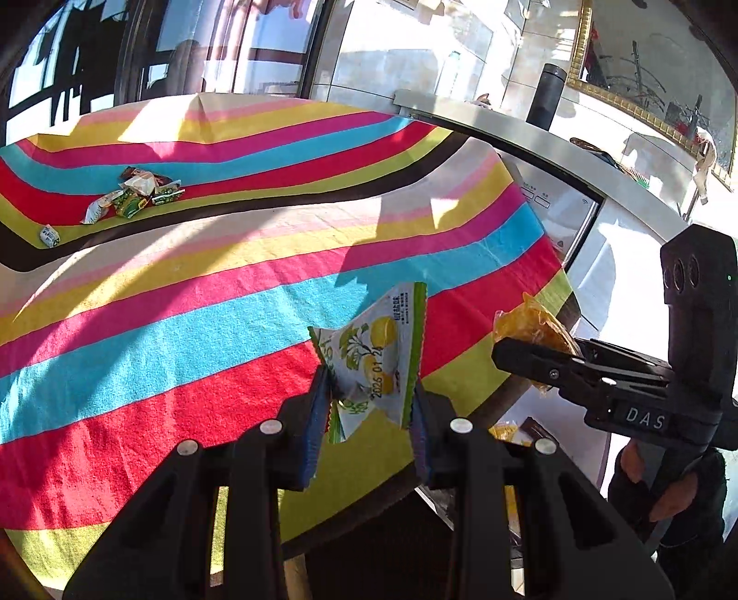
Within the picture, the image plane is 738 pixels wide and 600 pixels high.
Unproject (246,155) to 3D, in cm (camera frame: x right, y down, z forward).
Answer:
(-23.9, -29.2, 46.8)

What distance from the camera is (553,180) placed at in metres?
0.41

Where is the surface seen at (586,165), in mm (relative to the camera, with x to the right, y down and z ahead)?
(416, -265, 372)

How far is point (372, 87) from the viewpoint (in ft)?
2.12

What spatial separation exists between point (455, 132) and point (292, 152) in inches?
13.32

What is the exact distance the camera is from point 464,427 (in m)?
0.07

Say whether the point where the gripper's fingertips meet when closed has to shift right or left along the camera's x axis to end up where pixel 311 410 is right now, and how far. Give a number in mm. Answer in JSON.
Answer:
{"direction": "left", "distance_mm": 18}

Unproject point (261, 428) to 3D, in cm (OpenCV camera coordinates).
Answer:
(-3.2, 3.7, 7.6)

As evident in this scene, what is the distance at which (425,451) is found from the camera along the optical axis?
0.07m

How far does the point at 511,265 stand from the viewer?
40.7 centimetres

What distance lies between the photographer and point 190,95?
13.71 inches

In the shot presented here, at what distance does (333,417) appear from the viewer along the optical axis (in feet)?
0.39

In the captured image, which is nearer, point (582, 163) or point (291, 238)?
point (291, 238)

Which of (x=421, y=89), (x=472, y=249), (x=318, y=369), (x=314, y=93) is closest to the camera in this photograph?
(x=318, y=369)

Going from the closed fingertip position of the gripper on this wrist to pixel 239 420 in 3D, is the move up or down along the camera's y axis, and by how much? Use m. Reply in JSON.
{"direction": "down", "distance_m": 0.032}

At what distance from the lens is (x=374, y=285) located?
0.901 feet

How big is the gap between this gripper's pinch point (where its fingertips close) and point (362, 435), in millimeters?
49

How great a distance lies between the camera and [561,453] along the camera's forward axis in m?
0.06

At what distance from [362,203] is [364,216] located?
1.82 inches

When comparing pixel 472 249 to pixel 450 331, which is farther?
pixel 472 249

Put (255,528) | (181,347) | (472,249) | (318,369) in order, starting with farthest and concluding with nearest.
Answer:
1. (472,249)
2. (181,347)
3. (318,369)
4. (255,528)

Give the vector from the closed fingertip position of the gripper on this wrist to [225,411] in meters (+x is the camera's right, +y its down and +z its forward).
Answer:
(-0.083, 0.028, 0.013)

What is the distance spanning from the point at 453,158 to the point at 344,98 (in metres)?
0.39

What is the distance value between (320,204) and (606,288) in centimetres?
57.2

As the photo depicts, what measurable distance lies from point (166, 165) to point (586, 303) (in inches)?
33.88

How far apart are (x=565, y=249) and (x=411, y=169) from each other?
33.7 cm

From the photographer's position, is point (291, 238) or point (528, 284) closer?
point (291, 238)
